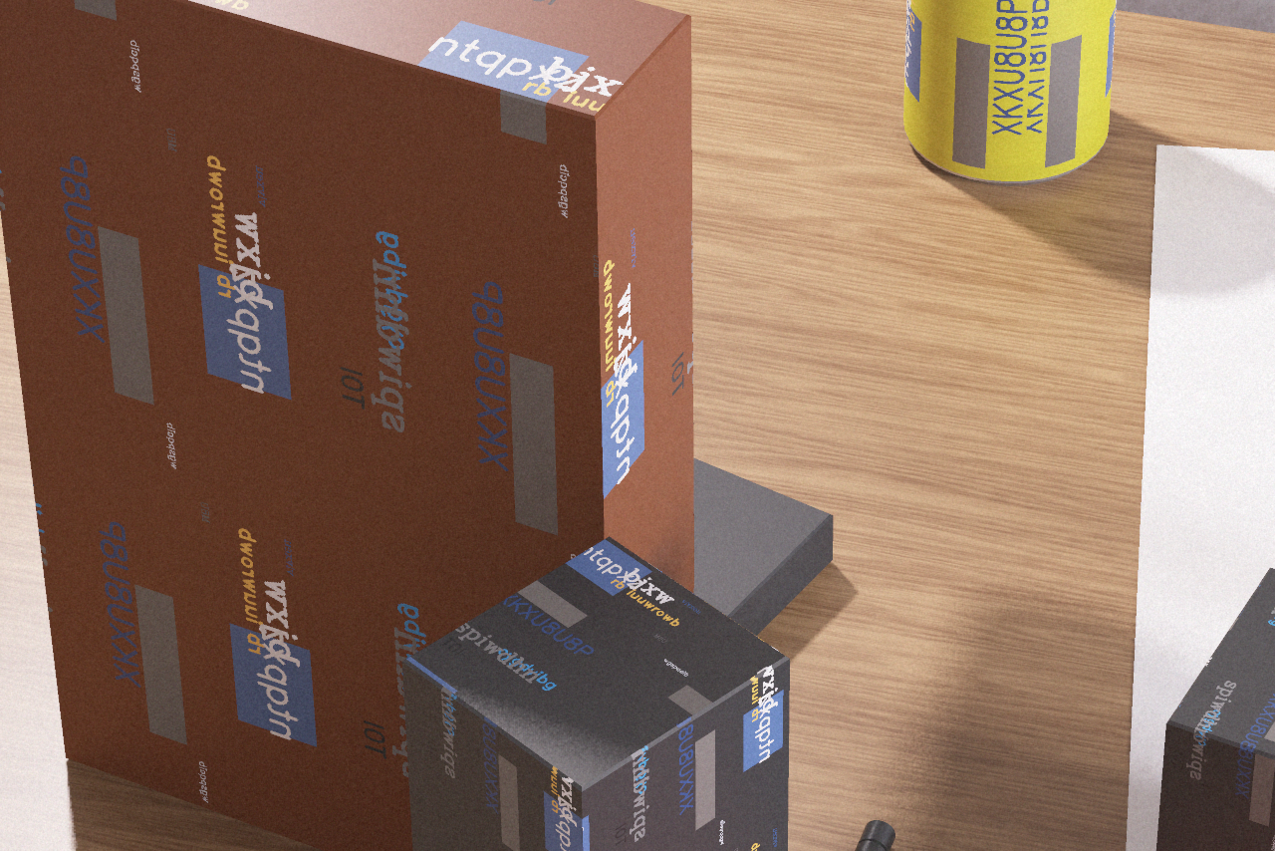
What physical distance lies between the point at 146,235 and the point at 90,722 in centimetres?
19.8

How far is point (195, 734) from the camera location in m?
1.381

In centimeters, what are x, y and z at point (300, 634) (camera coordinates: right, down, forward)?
(-9.7, 6.0, 133.2)

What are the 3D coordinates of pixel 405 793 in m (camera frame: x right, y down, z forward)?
(-0.068, 0.108, 1.351)

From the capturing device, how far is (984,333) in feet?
5.192

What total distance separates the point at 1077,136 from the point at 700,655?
0.529m

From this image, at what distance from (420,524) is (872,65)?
483 mm

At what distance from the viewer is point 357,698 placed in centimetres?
133.7

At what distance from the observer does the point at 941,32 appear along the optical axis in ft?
5.308

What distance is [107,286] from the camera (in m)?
1.287

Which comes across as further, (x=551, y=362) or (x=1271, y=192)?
(x=1271, y=192)

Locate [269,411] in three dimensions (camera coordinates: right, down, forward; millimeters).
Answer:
(-102, -4, 1284)

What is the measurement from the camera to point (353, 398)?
1265 millimetres

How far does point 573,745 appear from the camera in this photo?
1.132 m

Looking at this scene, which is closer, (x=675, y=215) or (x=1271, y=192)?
(x=675, y=215)

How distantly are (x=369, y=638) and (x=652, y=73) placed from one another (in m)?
0.215

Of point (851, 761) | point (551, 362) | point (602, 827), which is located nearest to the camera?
point (602, 827)

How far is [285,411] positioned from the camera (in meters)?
1.281

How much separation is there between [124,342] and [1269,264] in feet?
1.583

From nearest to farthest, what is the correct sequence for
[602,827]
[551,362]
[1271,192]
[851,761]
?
[602,827] → [551,362] → [851,761] → [1271,192]

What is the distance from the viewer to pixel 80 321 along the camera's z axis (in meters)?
1.300

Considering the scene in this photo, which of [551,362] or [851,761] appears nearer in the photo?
[551,362]

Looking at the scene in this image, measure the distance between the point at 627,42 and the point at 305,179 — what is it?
0.098 meters
